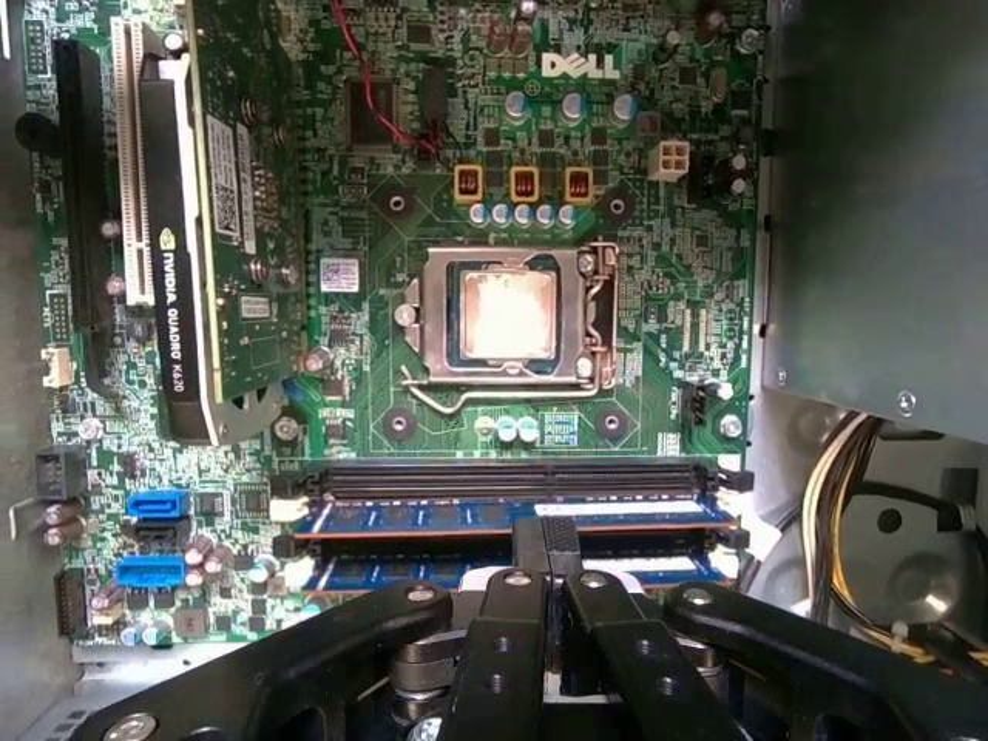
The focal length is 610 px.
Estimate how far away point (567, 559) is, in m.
0.141
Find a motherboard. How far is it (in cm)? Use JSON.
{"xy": [403, 238], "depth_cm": 20.7}
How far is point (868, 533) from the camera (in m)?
0.238
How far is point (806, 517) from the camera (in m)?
0.228
